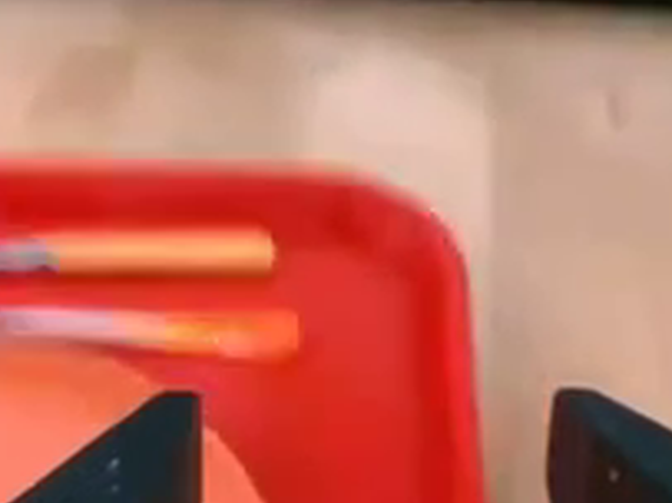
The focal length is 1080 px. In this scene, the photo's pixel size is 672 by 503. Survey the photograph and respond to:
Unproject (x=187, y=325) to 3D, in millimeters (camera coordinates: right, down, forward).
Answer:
(-62, 30, 438)

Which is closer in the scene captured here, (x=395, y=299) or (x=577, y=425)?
(x=577, y=425)

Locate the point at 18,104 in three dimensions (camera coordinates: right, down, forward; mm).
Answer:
(-167, -77, 555)

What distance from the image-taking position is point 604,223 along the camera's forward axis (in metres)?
0.50

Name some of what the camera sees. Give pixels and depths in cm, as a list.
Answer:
- tray (388,368): 43.3 cm

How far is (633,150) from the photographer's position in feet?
1.76

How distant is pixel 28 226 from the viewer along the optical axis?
0.49 metres

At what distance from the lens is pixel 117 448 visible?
0.291 feet

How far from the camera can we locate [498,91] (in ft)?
1.86

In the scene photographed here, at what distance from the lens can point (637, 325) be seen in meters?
0.45

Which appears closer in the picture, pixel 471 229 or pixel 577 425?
pixel 577 425

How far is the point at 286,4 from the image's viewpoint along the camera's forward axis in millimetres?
623

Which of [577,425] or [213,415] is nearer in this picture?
[577,425]

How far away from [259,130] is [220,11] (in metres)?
0.11

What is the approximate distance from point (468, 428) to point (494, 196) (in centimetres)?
15.5

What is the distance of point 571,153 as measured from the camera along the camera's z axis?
53.3cm

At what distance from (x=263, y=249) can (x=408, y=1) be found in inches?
8.94

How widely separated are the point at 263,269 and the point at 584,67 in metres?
0.23
